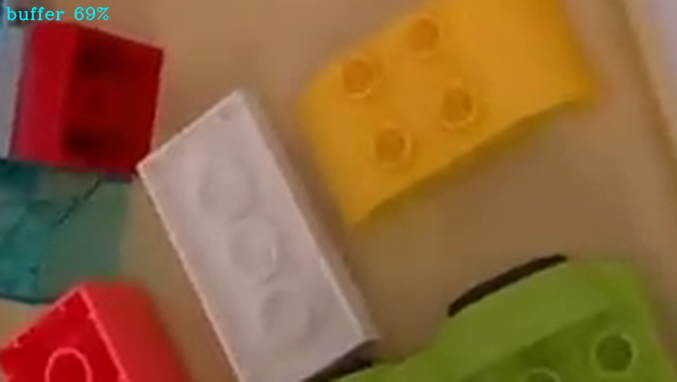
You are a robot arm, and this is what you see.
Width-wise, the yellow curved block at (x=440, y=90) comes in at 3.2 centimetres.
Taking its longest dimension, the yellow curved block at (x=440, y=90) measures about 6.0 centimetres.
